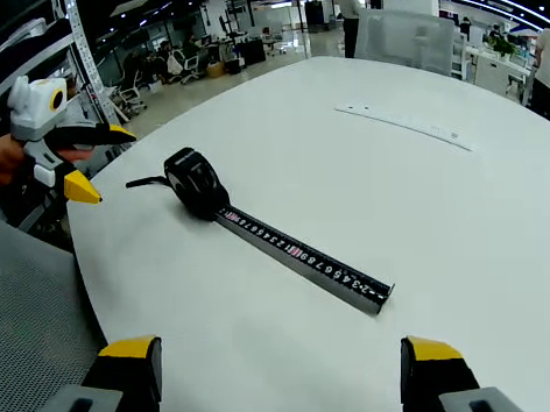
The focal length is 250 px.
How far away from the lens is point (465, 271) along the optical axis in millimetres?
202

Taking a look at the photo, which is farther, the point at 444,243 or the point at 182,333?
the point at 444,243

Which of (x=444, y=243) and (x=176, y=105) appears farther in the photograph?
(x=176, y=105)

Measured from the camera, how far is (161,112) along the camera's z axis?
3538mm

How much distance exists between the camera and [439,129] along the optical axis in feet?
1.343

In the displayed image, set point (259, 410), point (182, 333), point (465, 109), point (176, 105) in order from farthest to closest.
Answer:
point (176, 105) > point (465, 109) > point (182, 333) > point (259, 410)

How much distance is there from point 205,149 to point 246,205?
8.19 inches

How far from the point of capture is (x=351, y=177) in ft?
1.105

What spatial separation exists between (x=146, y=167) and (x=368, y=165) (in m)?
0.441

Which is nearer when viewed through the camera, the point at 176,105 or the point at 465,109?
the point at 465,109

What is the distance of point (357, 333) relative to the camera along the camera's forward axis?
0.188 m

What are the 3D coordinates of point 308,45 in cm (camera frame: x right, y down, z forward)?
(74.7, -366.4, 475.4)

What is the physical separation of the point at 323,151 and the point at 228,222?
0.199 m

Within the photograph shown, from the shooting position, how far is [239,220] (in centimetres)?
29.5

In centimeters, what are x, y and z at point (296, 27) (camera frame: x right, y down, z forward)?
(54.6, -458.9, 510.5)

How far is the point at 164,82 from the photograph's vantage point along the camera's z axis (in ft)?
16.043

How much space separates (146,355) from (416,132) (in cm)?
50.8

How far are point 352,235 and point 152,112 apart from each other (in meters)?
4.422

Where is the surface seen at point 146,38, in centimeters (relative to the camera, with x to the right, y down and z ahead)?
(-303.5, -408.7, 433.6)

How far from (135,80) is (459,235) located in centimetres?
546.3

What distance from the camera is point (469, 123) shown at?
42.1cm

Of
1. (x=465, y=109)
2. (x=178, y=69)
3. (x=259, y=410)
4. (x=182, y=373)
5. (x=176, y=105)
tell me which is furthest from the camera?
(x=178, y=69)

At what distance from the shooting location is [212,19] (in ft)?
15.102
